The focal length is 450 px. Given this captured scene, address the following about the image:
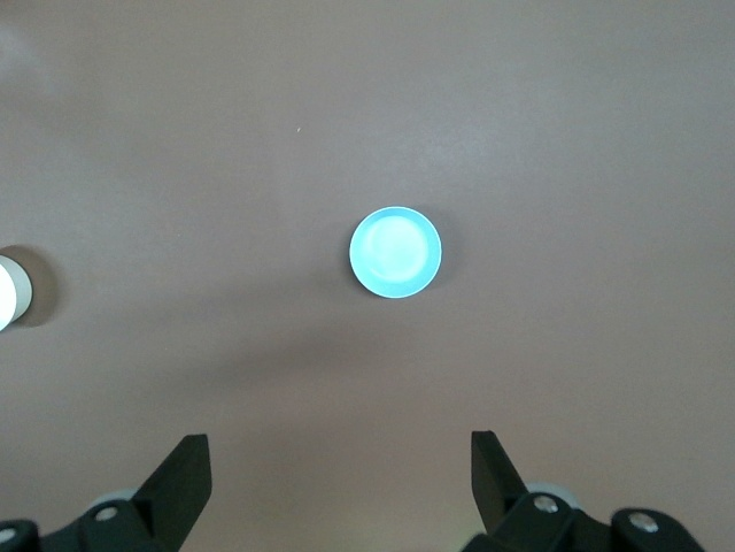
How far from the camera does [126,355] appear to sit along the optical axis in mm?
660

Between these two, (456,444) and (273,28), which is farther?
(456,444)

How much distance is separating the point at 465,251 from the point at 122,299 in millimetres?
503

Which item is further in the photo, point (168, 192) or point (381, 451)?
point (381, 451)

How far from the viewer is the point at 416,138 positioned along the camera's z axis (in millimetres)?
605

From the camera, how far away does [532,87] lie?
1.940 ft

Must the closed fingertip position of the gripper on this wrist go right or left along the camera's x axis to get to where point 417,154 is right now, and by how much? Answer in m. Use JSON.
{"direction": "right", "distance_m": 0.075}

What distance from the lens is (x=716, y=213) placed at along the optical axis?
611mm

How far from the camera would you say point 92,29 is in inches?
23.30

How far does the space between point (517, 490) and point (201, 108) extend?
62.8 centimetres

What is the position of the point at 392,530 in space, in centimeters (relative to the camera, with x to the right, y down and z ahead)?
(3.4, 39.8, 69.5)

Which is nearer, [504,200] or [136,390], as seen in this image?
[504,200]

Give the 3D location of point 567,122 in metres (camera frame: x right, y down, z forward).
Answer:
(0.267, -0.210, 0.597)

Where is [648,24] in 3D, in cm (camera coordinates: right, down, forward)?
(36.3, -33.1, 57.6)

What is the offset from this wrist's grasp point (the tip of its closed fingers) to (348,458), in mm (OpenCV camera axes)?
(-23, 216, 514)

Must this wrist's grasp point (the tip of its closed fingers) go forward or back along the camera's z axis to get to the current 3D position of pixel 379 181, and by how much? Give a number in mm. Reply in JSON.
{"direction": "forward", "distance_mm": 451}

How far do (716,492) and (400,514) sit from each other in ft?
1.59

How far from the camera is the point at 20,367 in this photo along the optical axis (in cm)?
66.5

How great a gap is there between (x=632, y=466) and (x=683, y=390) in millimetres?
138

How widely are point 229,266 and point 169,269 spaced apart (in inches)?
3.46

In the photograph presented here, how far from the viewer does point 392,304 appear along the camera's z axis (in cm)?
64.1

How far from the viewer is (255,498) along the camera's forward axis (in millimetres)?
691

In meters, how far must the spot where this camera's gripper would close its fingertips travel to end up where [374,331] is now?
0.48

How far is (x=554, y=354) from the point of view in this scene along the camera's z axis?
0.65 metres

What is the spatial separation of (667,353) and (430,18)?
578mm
